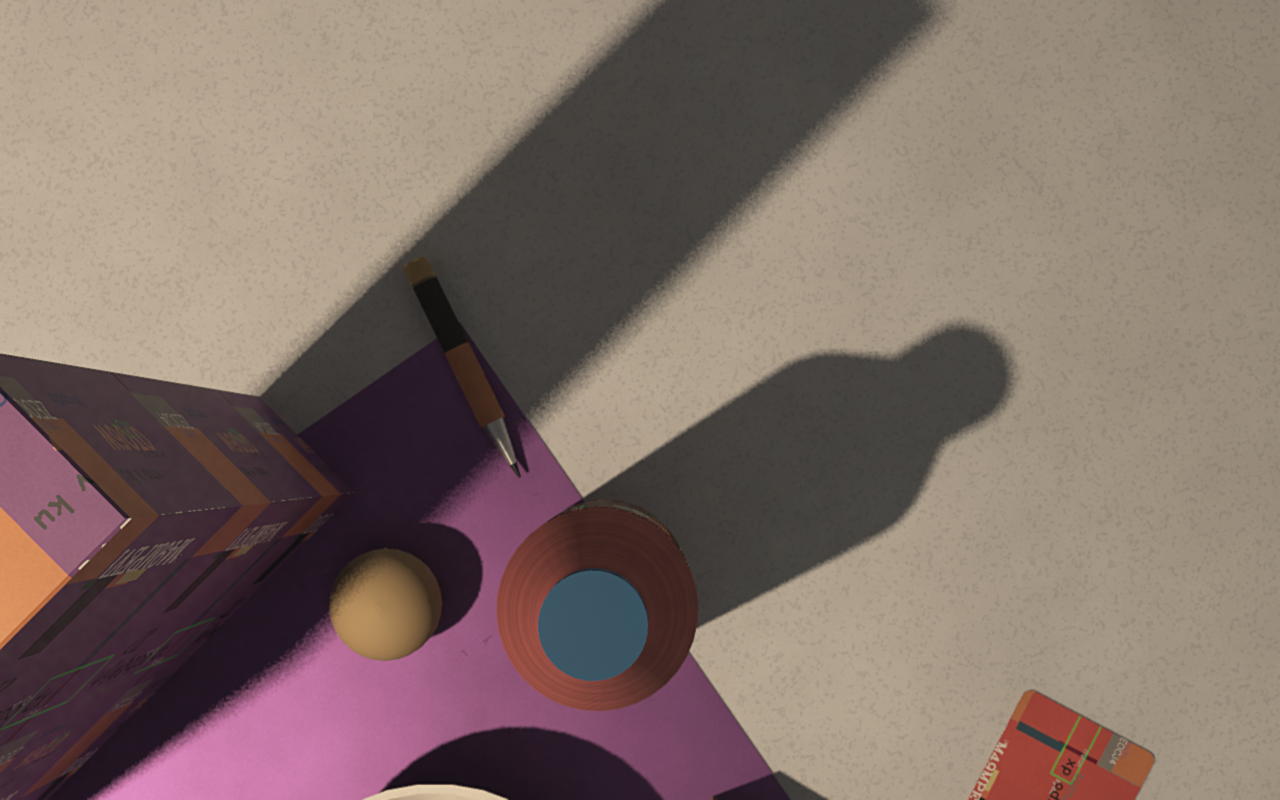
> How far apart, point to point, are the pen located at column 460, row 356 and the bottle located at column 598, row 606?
190 mm
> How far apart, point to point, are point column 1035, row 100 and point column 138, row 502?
405 mm
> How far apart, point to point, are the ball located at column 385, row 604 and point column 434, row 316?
108 mm
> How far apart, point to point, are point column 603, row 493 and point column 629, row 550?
142 mm
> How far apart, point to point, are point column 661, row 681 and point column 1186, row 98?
309 mm
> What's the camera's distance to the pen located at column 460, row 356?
661 mm
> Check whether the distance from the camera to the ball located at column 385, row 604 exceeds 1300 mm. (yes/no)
No
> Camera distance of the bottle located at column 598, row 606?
493 mm
